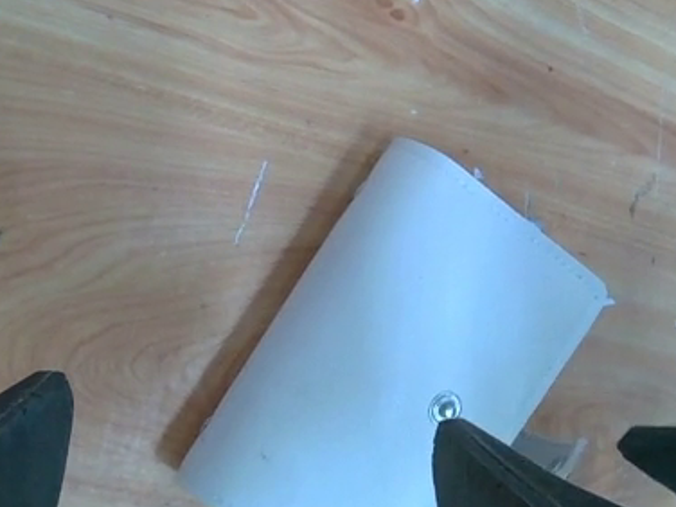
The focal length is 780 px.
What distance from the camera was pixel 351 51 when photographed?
206 mm

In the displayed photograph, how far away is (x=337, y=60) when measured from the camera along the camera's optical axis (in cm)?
20.4

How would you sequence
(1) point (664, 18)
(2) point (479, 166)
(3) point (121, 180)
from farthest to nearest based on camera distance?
(1) point (664, 18), (2) point (479, 166), (3) point (121, 180)

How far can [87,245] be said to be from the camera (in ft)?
0.582

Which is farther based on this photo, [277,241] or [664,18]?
[664,18]

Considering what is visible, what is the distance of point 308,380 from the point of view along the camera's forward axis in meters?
0.194

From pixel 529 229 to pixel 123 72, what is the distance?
0.111 meters

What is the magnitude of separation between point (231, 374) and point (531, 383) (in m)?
0.082

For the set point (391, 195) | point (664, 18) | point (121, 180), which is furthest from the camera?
point (664, 18)

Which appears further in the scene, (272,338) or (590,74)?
(590,74)

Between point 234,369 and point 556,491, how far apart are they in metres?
0.112

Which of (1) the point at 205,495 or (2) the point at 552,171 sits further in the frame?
(2) the point at 552,171

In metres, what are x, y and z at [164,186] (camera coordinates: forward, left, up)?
(0.185, 0.042, 0.016)

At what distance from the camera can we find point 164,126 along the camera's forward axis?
0.183 m

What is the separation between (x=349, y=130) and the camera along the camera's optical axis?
208mm

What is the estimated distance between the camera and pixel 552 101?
0.242m

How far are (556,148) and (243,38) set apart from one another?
0.346ft

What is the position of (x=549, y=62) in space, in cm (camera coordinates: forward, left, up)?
(23.9, -6.0, 5.5)

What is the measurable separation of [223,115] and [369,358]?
70 millimetres

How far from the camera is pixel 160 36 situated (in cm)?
18.0

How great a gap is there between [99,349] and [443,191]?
94 mm

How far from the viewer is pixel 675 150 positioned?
0.889 feet

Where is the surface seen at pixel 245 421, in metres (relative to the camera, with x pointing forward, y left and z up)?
(0.191, 0.023, -0.042)
